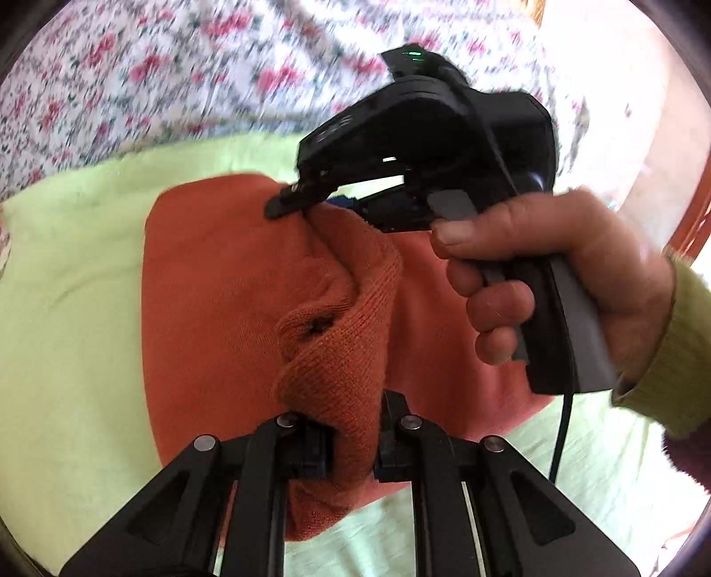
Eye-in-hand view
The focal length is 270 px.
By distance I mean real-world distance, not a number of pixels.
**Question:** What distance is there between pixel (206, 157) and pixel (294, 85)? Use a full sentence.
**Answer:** Pixel (206, 157) and pixel (294, 85) sit about 13.8 centimetres from each other.

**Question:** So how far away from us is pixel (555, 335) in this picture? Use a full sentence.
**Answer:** Pixel (555, 335) is at a depth of 8.4 centimetres.

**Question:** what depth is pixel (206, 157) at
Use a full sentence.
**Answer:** Seen from the camera, pixel (206, 157) lies at a depth of 27.3 centimetres.

